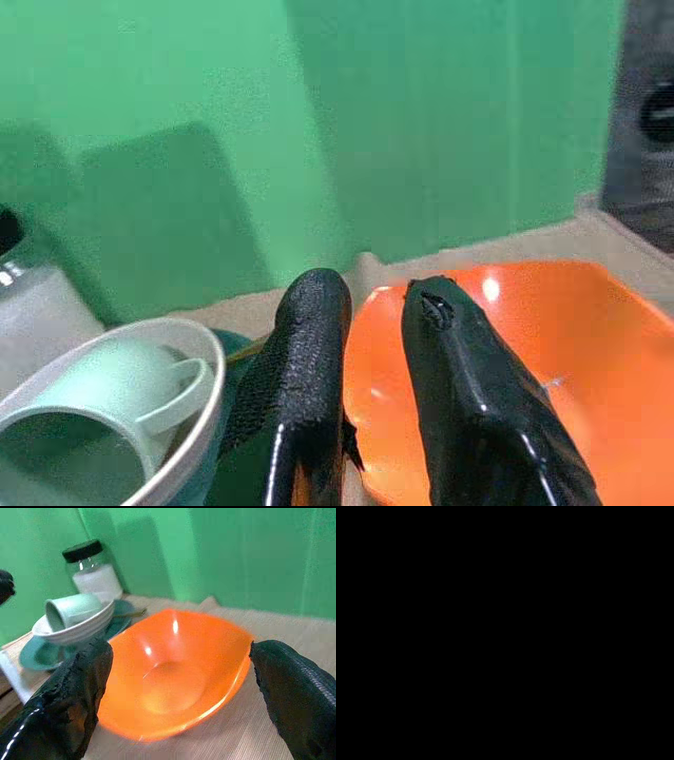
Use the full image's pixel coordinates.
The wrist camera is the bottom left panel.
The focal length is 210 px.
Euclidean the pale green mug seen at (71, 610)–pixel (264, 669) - 36cm
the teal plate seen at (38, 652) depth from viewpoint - 43cm
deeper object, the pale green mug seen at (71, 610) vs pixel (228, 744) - The pale green mug seen at (71, 610)
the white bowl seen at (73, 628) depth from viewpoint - 34cm
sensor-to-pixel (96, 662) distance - 8cm
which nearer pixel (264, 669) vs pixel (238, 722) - Pixel (264, 669)
